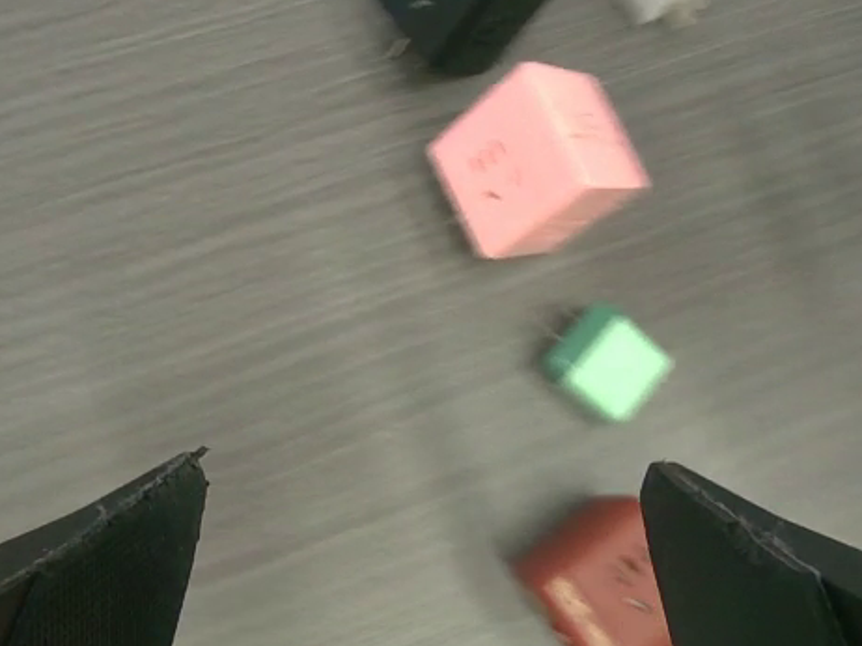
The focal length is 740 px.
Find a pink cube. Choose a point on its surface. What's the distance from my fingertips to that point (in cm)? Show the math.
Where the fingertips would meet: at (429, 477), depth ≈ 14.9 cm
Pink cube: at (538, 163), depth ≈ 29.4 cm
Forward = object depth − fingertip depth = 29.4 − 14.9 = 14.5 cm
Right of the fingertips ≈ 4.0 cm
Down from the fingertips ≈ -10.8 cm
Distance = √(forward² + right² + down²) = √(14.5² + 4.0² + (-10.8)²) = 18.5 cm
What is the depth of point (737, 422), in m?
0.354
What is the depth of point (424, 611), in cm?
33.1
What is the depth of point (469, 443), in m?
0.344
